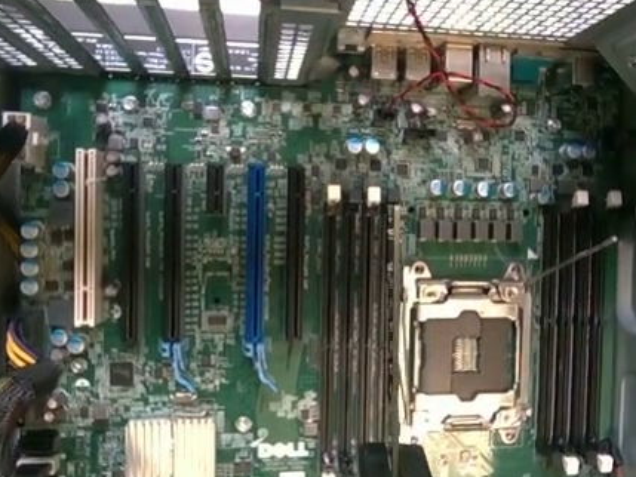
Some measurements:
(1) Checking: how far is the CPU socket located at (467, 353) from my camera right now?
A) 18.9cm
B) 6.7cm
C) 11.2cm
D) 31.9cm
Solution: D) 31.9cm
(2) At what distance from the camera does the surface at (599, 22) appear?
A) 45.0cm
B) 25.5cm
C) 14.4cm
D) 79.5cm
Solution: B) 25.5cm
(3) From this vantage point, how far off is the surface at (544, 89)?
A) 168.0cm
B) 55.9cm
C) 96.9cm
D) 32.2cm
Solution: D) 32.2cm
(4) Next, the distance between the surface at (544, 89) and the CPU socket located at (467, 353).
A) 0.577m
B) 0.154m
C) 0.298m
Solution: B) 0.154m
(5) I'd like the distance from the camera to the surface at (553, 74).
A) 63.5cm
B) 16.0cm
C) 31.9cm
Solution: C) 31.9cm
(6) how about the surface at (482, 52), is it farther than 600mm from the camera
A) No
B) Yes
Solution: A) No
